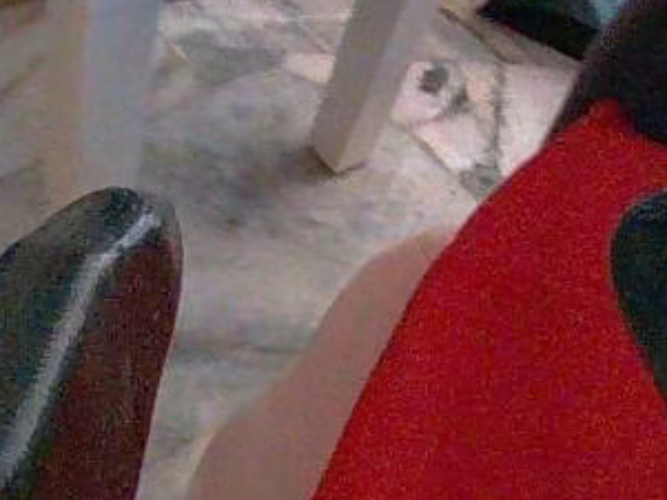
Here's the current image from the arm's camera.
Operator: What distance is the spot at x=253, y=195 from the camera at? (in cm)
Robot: 85 cm
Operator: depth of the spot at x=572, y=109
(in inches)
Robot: 17 in
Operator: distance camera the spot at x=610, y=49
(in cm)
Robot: 39 cm
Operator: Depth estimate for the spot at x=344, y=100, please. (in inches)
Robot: 33 in
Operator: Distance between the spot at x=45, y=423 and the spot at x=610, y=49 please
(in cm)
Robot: 37 cm
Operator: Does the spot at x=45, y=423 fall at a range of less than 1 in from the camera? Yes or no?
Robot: no
